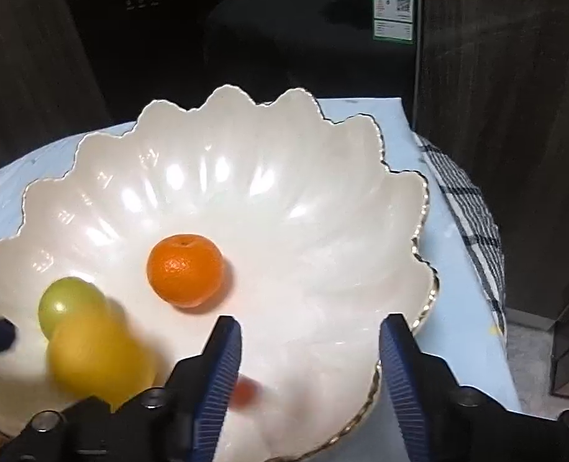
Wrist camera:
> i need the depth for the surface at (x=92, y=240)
approx. 0.271 m
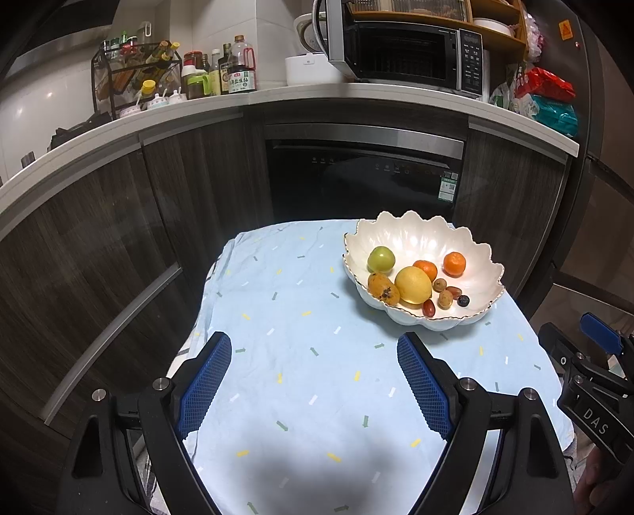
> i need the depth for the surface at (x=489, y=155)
approx. 0.447 m
